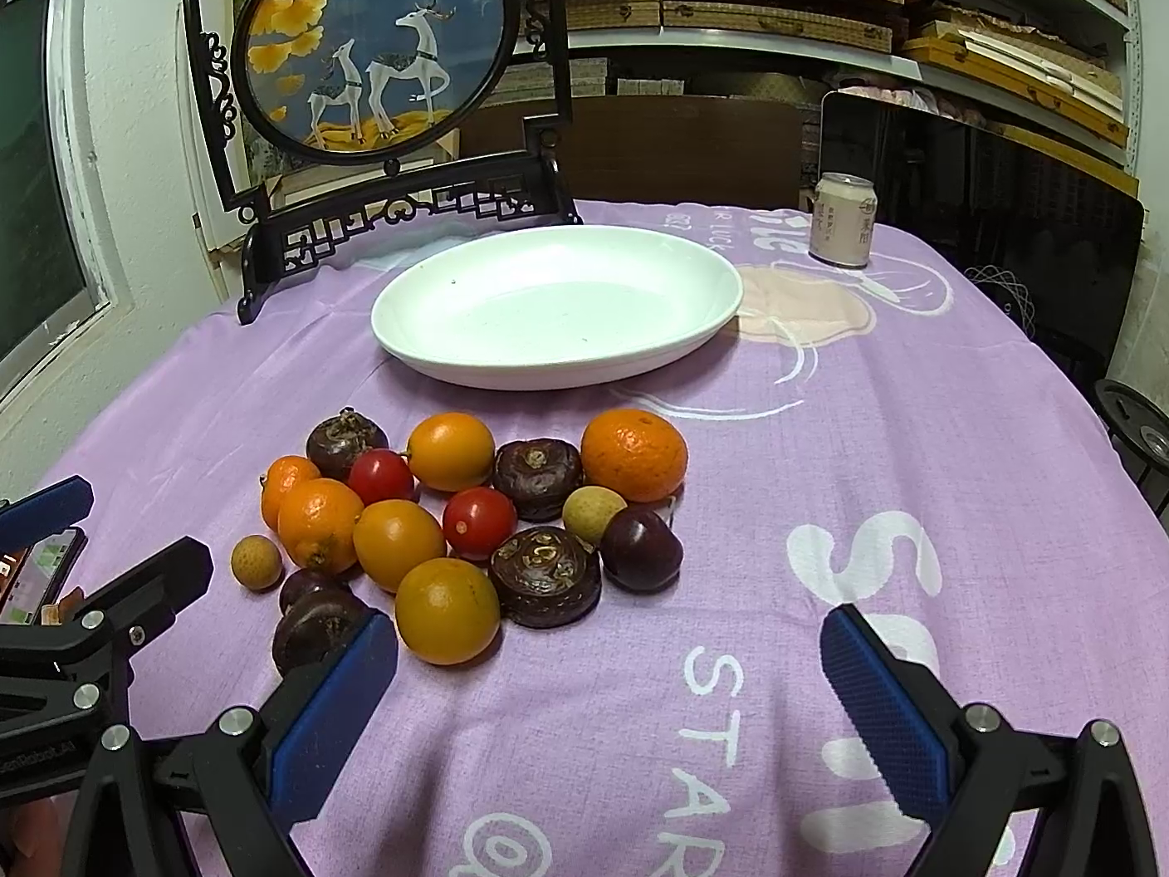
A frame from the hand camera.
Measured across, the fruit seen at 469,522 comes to 0.029 m.
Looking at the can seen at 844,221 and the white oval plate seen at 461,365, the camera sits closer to the white oval plate.
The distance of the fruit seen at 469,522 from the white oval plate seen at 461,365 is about 0.096 m.
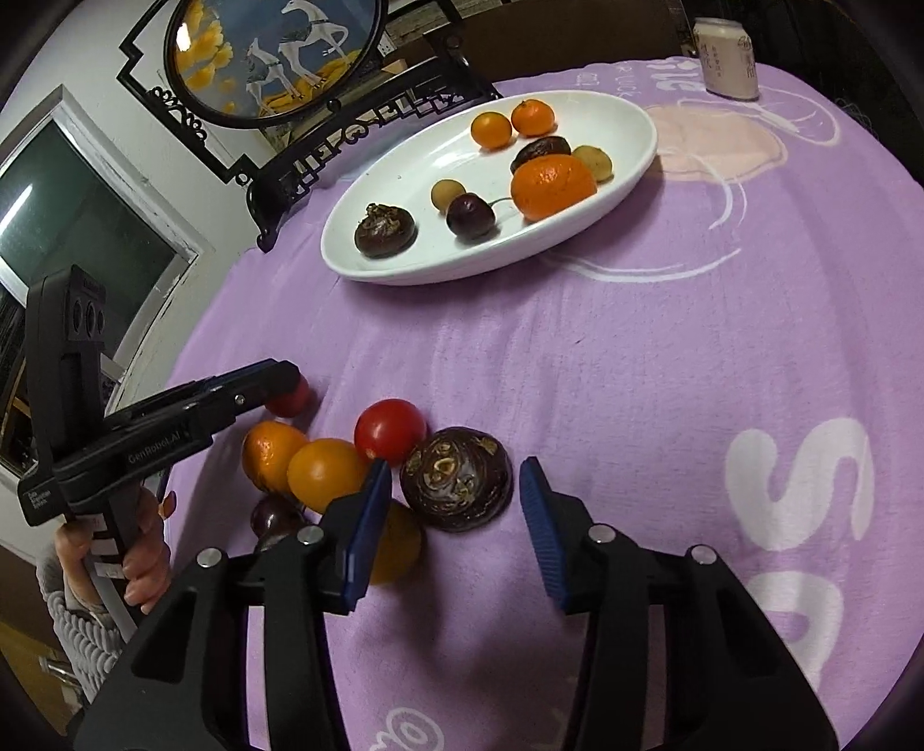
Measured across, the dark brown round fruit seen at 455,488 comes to 0.041 m.
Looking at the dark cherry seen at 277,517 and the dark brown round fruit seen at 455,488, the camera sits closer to the dark brown round fruit.
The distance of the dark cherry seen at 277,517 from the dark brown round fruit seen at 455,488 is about 0.093 m.
